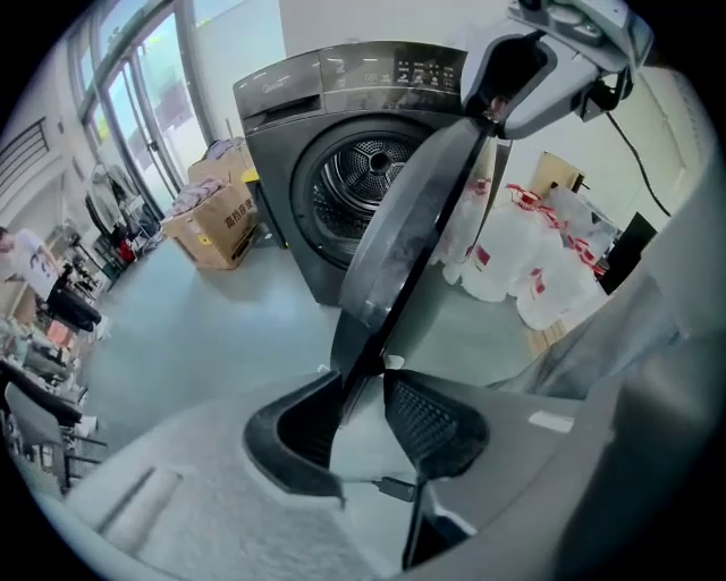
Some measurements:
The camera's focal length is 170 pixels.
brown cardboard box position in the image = (214, 221)
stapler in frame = Nope
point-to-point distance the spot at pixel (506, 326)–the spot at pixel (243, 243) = 65.8in
